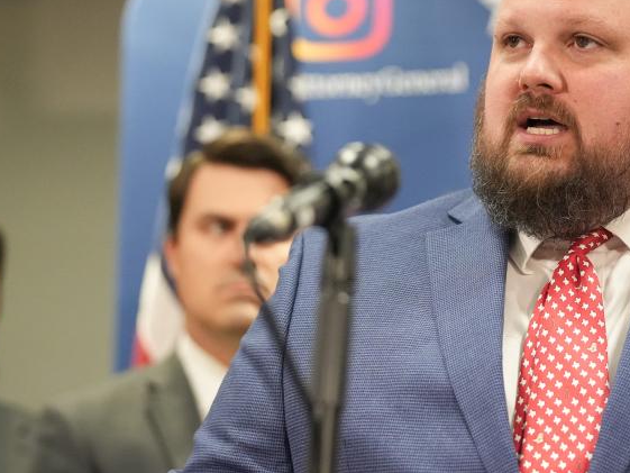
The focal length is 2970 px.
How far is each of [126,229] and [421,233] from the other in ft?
14.2

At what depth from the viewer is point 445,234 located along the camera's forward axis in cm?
486

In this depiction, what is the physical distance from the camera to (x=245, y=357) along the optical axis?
4.55m

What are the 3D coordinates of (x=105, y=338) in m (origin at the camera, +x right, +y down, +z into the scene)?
(-0.96, 0.47, 13.60)

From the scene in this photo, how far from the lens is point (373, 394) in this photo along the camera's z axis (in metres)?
4.42

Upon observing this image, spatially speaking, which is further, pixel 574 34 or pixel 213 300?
pixel 213 300

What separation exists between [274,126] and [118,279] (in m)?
0.69

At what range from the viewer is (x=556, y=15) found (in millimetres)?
4659

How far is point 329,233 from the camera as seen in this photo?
3591 millimetres

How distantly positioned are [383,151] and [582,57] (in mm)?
1002

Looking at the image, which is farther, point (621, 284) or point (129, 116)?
point (129, 116)

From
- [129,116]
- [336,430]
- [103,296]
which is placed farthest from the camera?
[103,296]

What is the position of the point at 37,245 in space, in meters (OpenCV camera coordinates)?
(-1.28, 0.04, 13.78)

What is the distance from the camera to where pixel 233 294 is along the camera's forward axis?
26.9 feet

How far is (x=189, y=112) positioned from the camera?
8952mm

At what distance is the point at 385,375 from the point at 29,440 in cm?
435

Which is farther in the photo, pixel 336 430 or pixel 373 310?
pixel 373 310

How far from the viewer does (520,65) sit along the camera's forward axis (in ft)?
15.4

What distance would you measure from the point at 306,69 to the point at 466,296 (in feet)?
15.3

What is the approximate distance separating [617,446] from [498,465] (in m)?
0.17

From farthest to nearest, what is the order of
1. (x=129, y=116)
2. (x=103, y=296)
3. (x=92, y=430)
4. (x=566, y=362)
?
1. (x=103, y=296)
2. (x=129, y=116)
3. (x=92, y=430)
4. (x=566, y=362)

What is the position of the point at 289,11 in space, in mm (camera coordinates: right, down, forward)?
(-80, -693, 9179)

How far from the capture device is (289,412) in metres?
4.43
